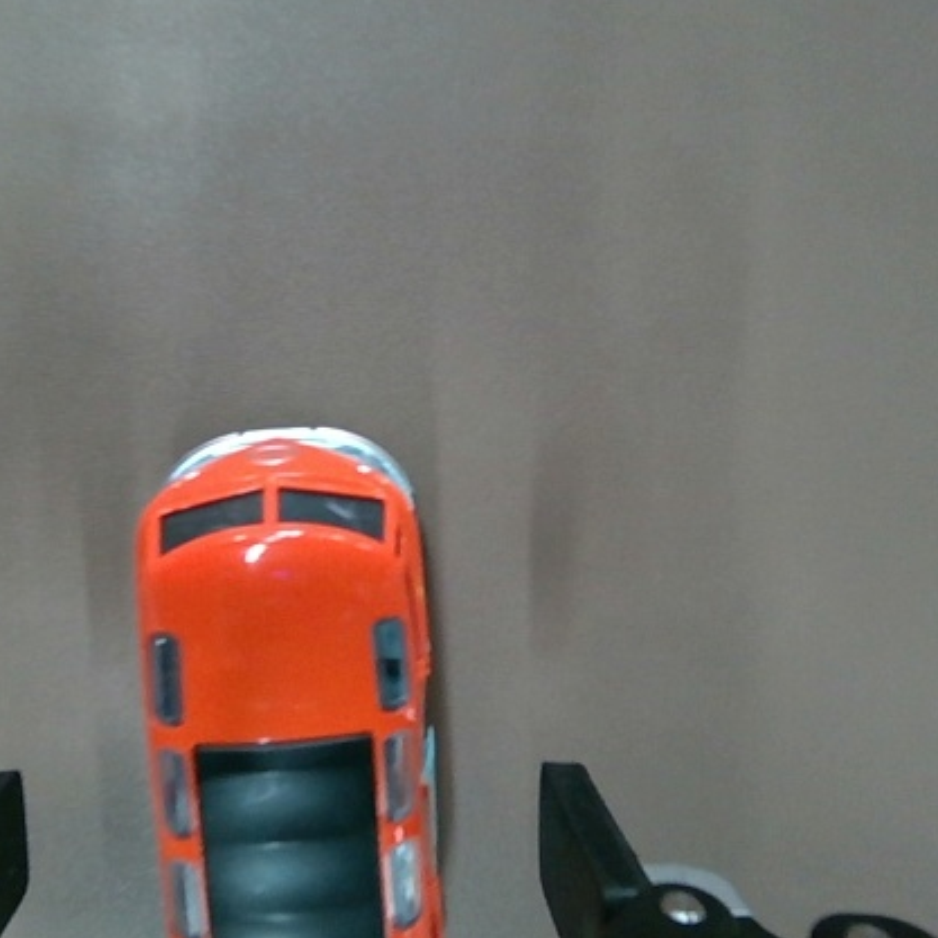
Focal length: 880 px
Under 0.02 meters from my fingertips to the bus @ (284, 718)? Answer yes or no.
no
